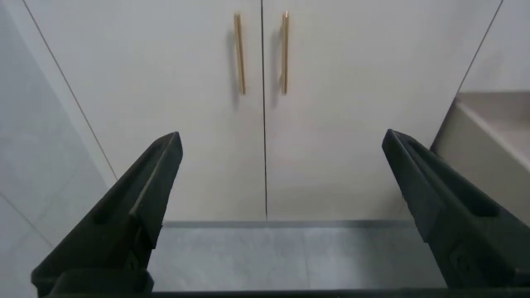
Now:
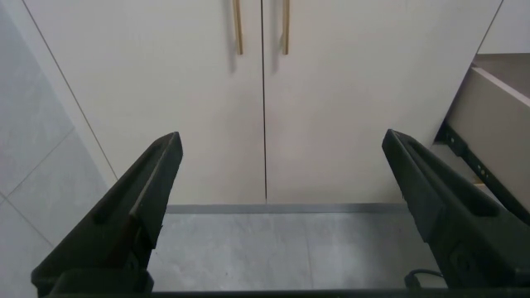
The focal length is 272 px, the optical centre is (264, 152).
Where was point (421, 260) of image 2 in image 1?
[412, 273]
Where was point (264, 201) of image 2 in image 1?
[264, 217]
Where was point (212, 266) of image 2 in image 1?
[215, 279]
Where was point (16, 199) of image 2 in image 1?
[39, 225]
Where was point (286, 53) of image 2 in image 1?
[284, 90]
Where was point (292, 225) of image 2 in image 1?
[291, 239]
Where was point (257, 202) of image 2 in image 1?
[258, 218]
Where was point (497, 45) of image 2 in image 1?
[478, 83]
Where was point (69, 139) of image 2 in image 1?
[84, 165]
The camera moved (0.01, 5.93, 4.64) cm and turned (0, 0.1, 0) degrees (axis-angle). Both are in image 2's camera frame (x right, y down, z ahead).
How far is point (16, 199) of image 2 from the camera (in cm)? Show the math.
Same point in image 1: (39, 225)
Lens distortion: small
Without the rotation = (39, 225) rotated by (0, -0.1, 0) degrees = (38, 225)
Parallax in y = 225 - 199 = 26 px
Pixels from centre = 225 - 152 = 73 px
Depth = (focal length * move down - pixels from centre * move ahead) / parallax = (272 * 5.93 - 73 * 4.64) / 26 = (1612.96 - 338.72) / 26 = 1274.24 / 26 = 49.0 cm
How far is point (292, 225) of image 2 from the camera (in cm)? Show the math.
Same point in image 1: (291, 239)
Lens distortion: small
Without the rotation = (291, 239) rotated by (0, -0.1, 0) degrees = (291, 239)
Parallax in y = 239 - 225 = 14 px
Pixels from centre = 239 - 152 = 87 px
Depth = (focal length * move down - pixels from centre * move ahead) / parallax = (272 * 5.93 - 87 * 4.64) / 14 = (1612.96 - 403.68) / 14 = 1209.28 / 14 = 86.4 cm
